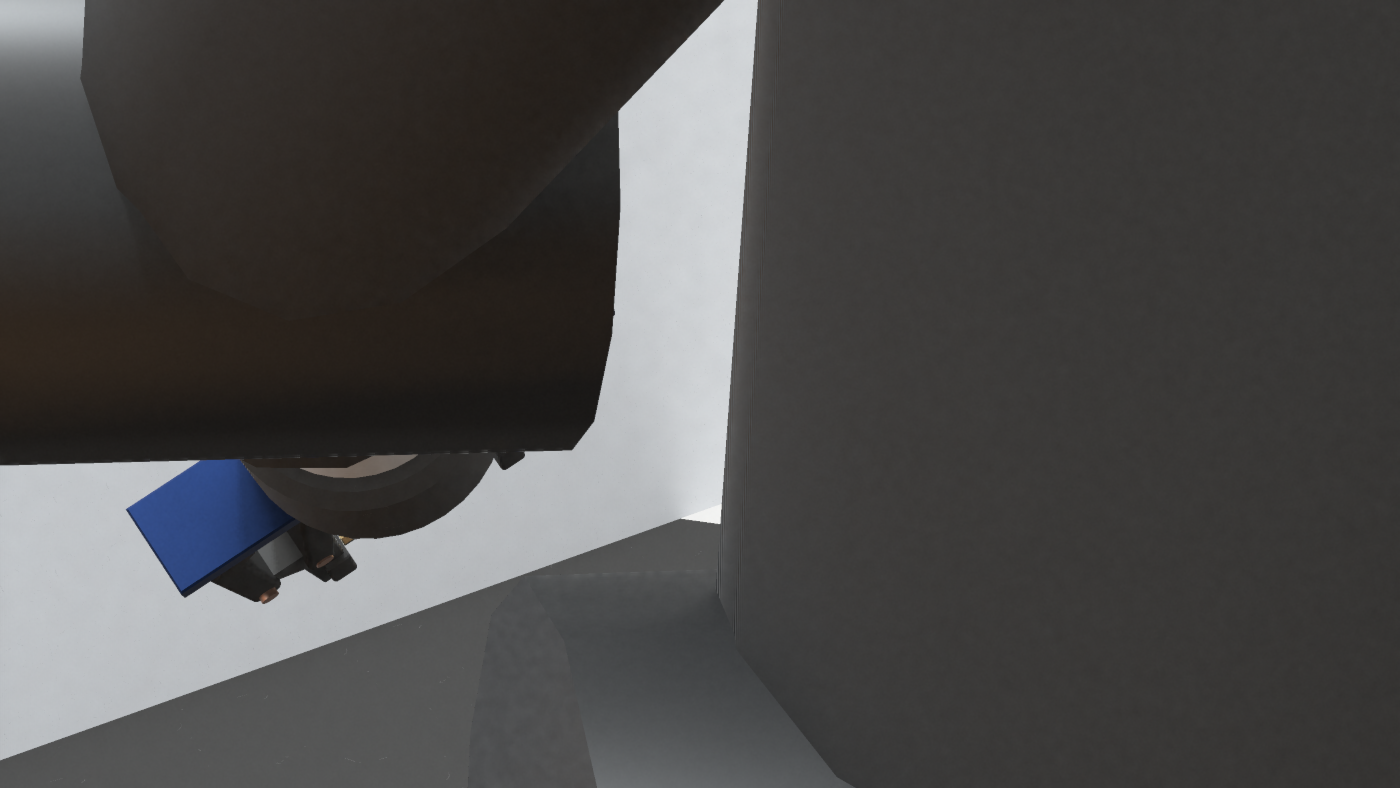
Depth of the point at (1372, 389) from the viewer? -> around 22.7 centimeters
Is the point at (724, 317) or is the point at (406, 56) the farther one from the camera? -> the point at (724, 317)
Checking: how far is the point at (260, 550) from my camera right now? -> around 70.7 centimeters
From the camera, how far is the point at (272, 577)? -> around 70.2 centimeters
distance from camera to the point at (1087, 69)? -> around 21.8 centimeters
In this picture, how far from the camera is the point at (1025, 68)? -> around 22.1 centimeters
